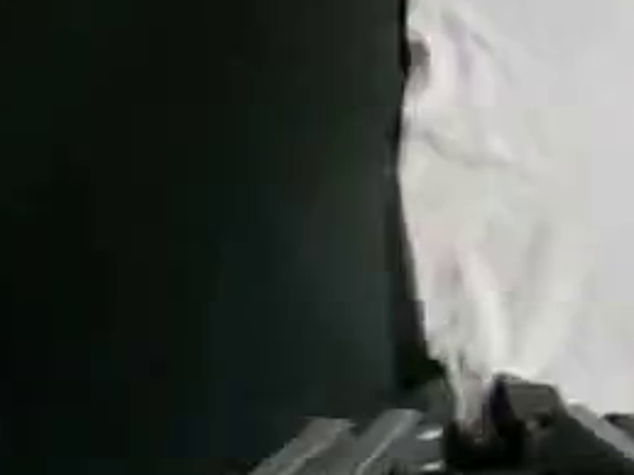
Question: What is the distance between the camera and the spot at (422, 331)? In cm, please.
Answer: Roughly 25.3 centimeters

Question: Report the depth value at the spot at (55, 211). In cm, please.
Answer: Roughly 29.5 centimeters

Question: The spot at (468, 228) is how far from the spot at (55, 211)? In cm, please.
Answer: Roughly 14.4 centimeters

Question: please estimate depth for the spot at (8, 25)
In cm, please.
Answer: Roughly 39.7 centimeters

Question: I want the one farther from the camera, the spot at (272, 116) or the spot at (468, 228).
Answer: The spot at (272, 116)

Question: Tell me the distance between the camera and the spot at (45, 192). In cm, please.
Answer: Roughly 30.3 centimeters

Question: Compute the depth of the spot at (94, 417) in camera coordinates. In cm, please.
Answer: Roughly 23.1 centimeters

Question: Distance, the spot at (422, 331) to the spot at (45, 192)? In cm, please.
Answer: Roughly 14.5 centimeters

